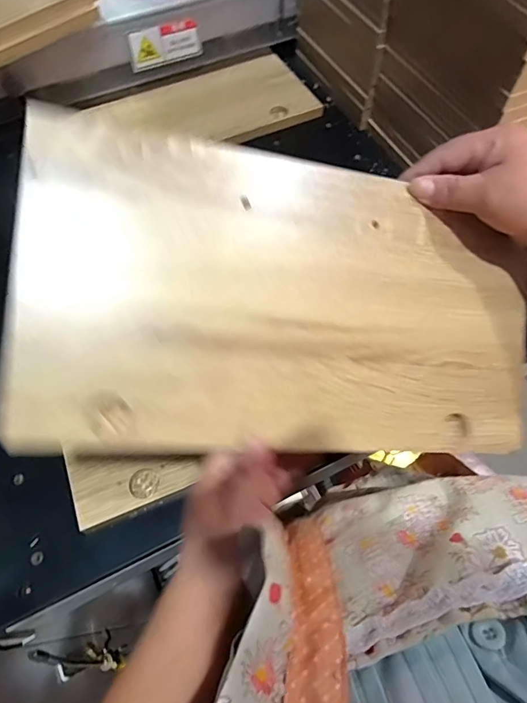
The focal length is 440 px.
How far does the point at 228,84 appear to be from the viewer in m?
0.658

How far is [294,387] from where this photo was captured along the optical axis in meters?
0.297

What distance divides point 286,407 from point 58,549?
0.825 ft

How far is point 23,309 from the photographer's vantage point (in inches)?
10.04

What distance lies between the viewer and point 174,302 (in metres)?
0.277

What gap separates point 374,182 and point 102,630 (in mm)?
690

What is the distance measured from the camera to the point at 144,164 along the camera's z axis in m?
0.278

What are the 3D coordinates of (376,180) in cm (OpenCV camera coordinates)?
(8.1, -12.3, 32.2)

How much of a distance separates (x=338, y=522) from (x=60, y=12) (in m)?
0.624

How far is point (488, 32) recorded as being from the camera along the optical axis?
15.53 inches

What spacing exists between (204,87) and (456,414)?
582 millimetres

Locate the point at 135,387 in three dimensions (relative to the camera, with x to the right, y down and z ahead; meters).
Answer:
(-0.079, 0.023, 0.270)

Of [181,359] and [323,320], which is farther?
[323,320]

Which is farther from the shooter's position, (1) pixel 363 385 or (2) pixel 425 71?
(2) pixel 425 71

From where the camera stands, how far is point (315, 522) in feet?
0.864

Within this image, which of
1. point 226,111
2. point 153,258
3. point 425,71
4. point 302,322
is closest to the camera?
point 153,258

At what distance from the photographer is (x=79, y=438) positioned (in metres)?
0.263

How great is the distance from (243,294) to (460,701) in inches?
9.02

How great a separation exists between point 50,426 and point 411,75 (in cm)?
52.8

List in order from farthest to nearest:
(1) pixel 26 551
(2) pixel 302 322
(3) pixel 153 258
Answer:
1. (1) pixel 26 551
2. (2) pixel 302 322
3. (3) pixel 153 258

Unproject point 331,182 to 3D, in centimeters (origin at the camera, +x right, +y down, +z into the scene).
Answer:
(4.7, -11.8, 31.2)

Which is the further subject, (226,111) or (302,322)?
(226,111)

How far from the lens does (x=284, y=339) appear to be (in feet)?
0.973
